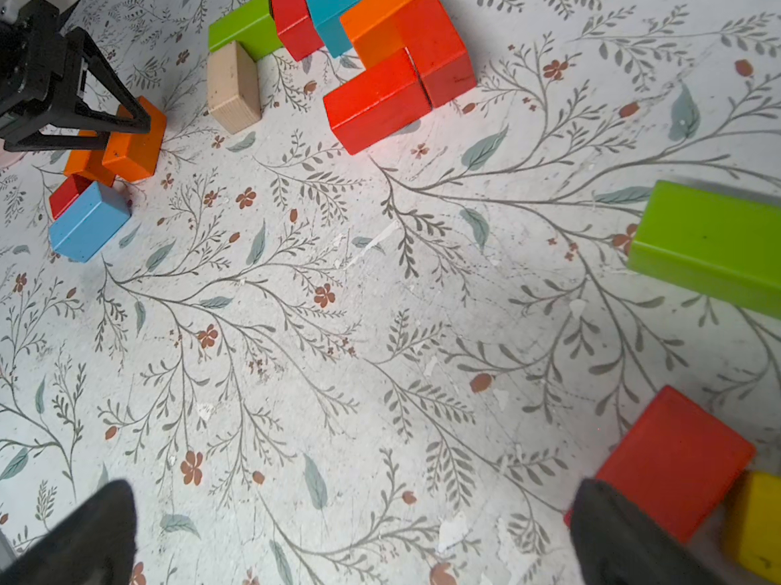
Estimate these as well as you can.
**The lime-green brick seen at (753, 255): lateral and vertical shift needed to align the TCP?**
Right by 0.142 metres / up by 0.014 metres

**lateral delta fingertips to the red block seen at (379, 101)**
Right by 0.008 metres

**I'd like to know the vertical offset, gripper frame, from my fingers' line to the red block seen at (379, 101).**
Up by 0.042 metres

**In this wrist-cam shot, is the orange brick seen at (134, 149) on the left or the right side of the fingers?**
Left

**how far is the lime-green brick seen at (753, 255) in front of gripper along the direction its pointing**
0.085 metres

**How far away along the pointing direction is the red block seen at (379, 101) from the gripper fingertips?**
0.216 metres

